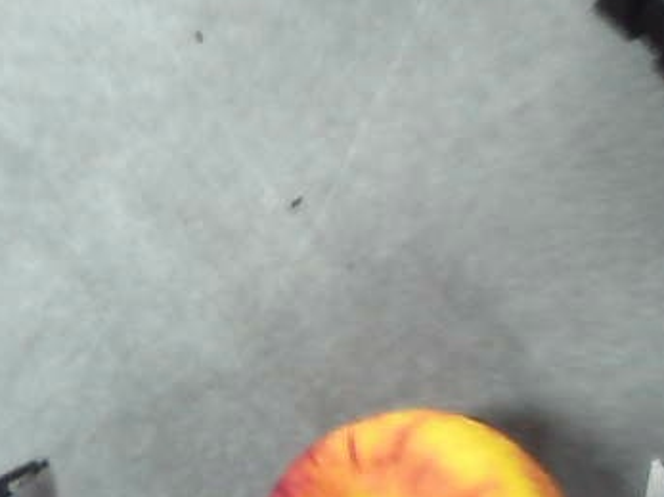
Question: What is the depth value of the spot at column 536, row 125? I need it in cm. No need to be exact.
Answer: 26cm.

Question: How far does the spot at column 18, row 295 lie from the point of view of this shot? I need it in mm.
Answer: 283mm.

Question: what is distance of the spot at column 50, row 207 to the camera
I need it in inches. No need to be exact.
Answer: 11in.

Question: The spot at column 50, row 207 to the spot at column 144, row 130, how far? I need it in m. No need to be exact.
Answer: 0.04m.

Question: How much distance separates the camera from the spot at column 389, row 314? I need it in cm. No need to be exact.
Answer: 25cm.

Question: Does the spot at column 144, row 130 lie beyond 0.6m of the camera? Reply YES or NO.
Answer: NO.

